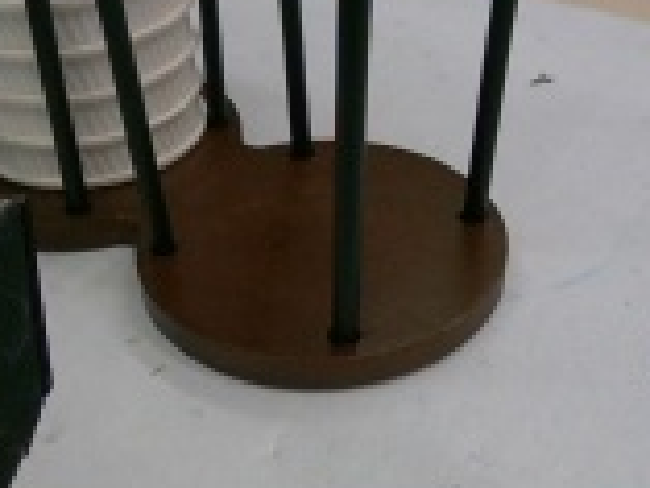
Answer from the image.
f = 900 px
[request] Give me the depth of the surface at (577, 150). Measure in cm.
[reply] 31.7cm
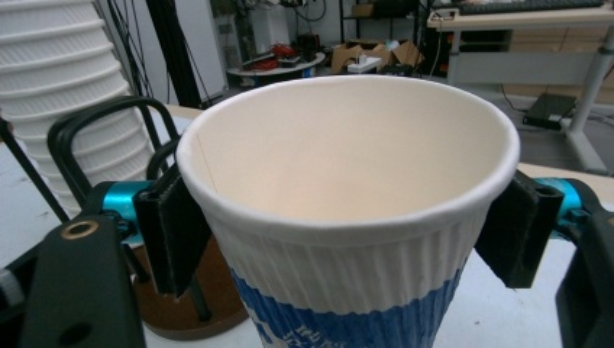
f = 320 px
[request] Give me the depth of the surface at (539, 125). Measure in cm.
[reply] 169.8cm
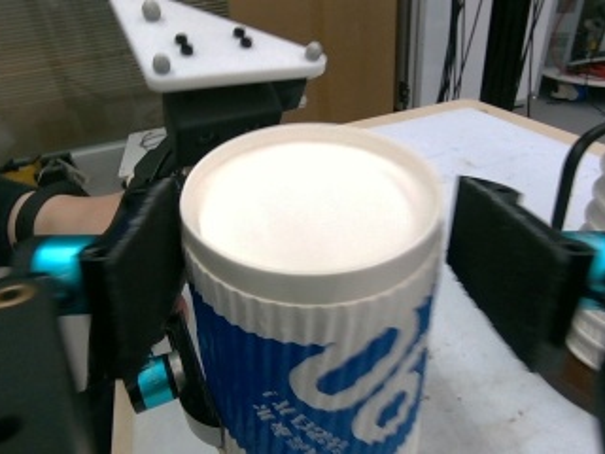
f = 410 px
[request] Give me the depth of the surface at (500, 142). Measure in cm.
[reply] 53.2cm
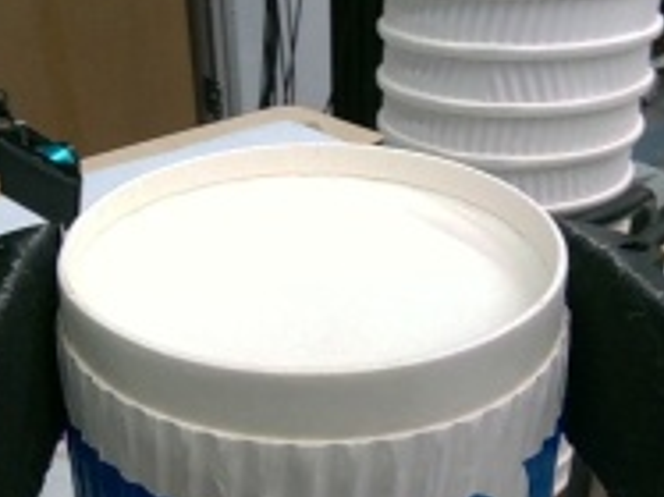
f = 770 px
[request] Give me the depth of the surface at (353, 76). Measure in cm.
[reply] 154.6cm
